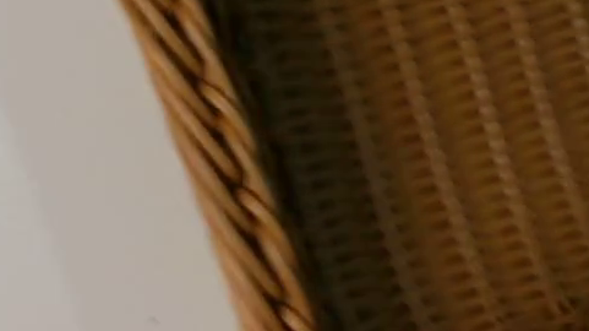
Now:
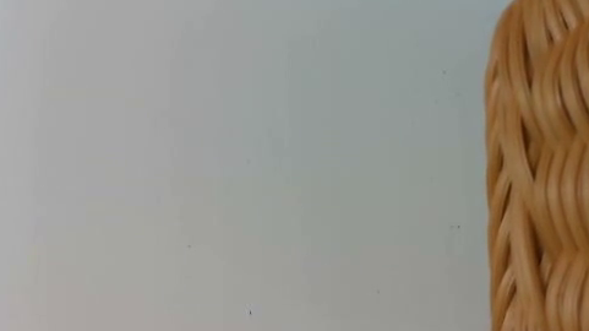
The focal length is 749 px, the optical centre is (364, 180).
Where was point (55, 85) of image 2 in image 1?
out of view
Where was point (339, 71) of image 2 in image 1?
out of view
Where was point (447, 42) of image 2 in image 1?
out of view
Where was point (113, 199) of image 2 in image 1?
out of view
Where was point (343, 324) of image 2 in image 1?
[0, 151]
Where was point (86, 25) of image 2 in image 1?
out of view
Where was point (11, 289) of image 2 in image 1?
out of view
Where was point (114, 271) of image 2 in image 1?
out of view
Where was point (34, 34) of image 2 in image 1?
out of view
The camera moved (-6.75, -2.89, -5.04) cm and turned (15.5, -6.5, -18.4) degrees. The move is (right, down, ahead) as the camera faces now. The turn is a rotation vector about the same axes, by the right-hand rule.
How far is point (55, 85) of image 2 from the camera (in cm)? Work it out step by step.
In image 1: out of view, so can't triangulate
Estimated depth ~ 24.5 cm
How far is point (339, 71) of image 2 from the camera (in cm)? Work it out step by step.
In image 1: out of view, so can't triangulate
Estimated depth ~ 28.5 cm
